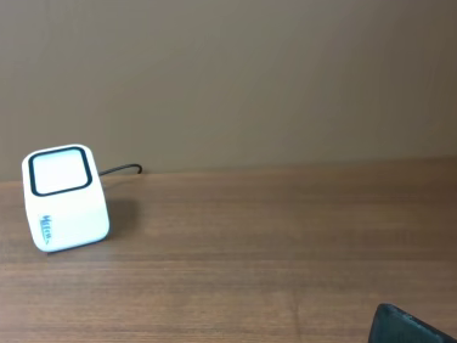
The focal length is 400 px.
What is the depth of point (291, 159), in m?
0.609
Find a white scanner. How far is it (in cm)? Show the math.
Position in the image: (66, 207)
Edges: (25, 206), (101, 187)
Apparent span = sqrt((101 - 25)^2 + (206 - 187)^2) = 78 px
Real span: about 8.7 cm
Depth = focal length * real span / apparent span = 400 * 8.7 / 78 = 44.6 cm
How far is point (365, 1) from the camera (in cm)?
50.1
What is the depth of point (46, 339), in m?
0.341
